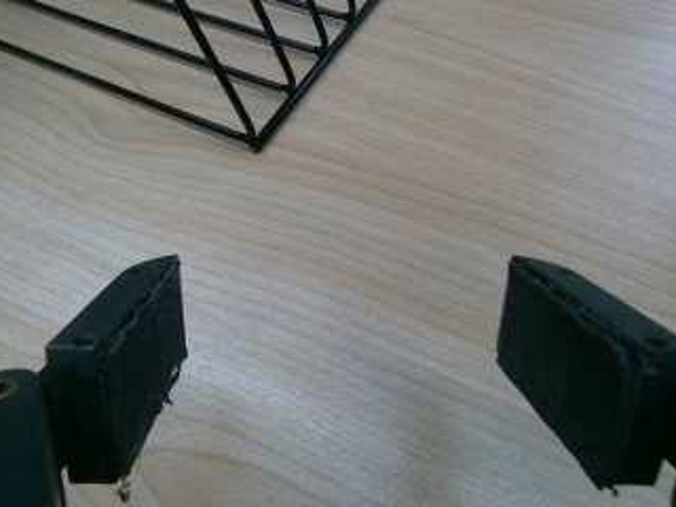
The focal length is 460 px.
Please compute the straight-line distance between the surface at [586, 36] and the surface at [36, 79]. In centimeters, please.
They're about 25.9 cm apart.
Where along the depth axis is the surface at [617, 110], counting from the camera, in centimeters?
Depth: 20.4 cm.
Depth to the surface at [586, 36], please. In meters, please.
Depth: 0.231 m.
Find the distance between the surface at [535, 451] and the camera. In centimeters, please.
Its depth is about 12.9 cm.
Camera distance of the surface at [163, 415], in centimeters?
Looks like 12.6 cm.
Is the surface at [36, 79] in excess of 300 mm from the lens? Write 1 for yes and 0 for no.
0
